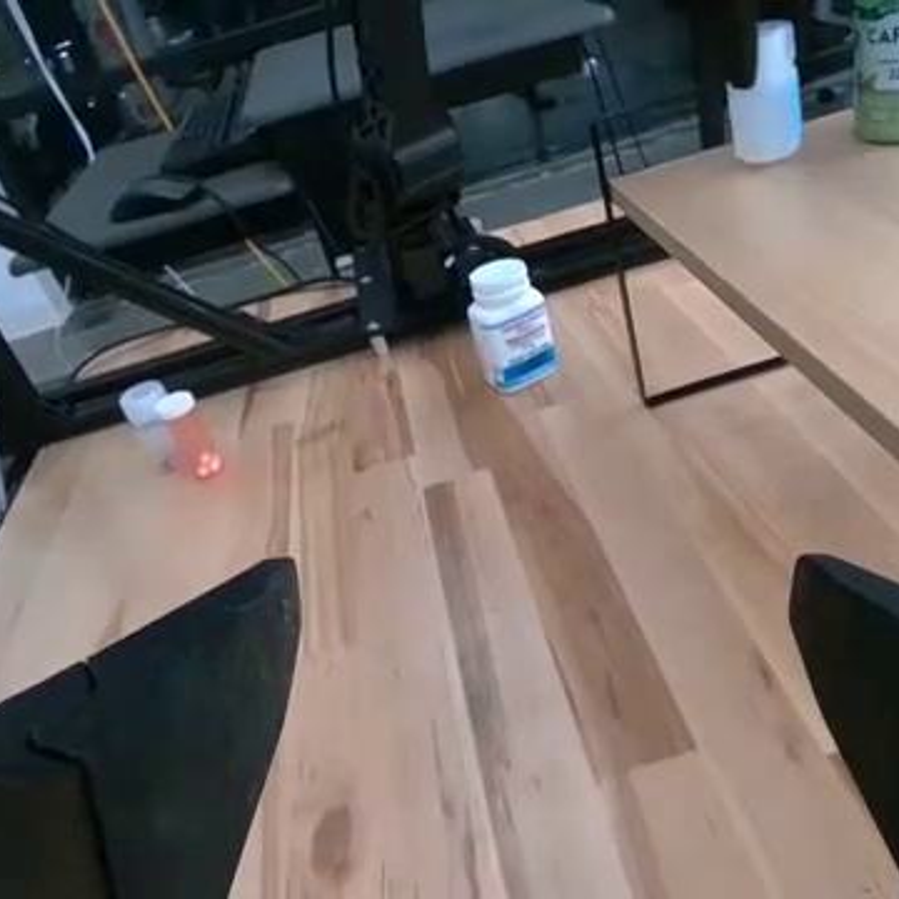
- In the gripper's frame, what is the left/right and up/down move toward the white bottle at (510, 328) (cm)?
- 1.0 cm right, then 5.8 cm down.
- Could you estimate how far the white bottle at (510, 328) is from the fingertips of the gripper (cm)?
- 44.9 cm.
